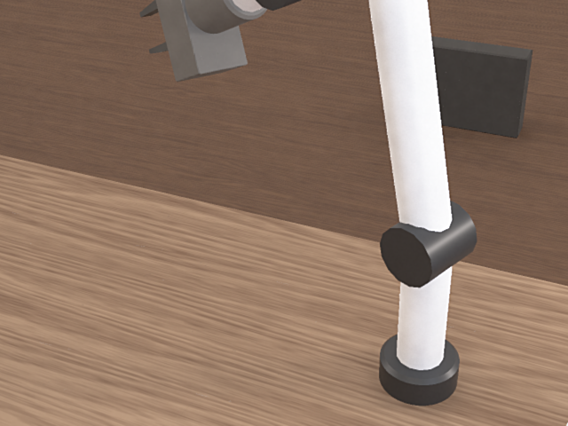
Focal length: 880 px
distance from camera to the spot at 181,390 in millimetres?
864
Are the camera and the spot at 422,280 separated by more than 400 mm? True or false?
True
Please tell me the depth of the spot at 422,177 as seen from the camera. Use millimetres.
726
Quick one: the spot at 250,357 or the spot at 370,127, which is farther out from the camera?
spot at 370,127
What is the true 3D distance from the spot at 422,280 to the spot at 211,141 in millimetres?
1923
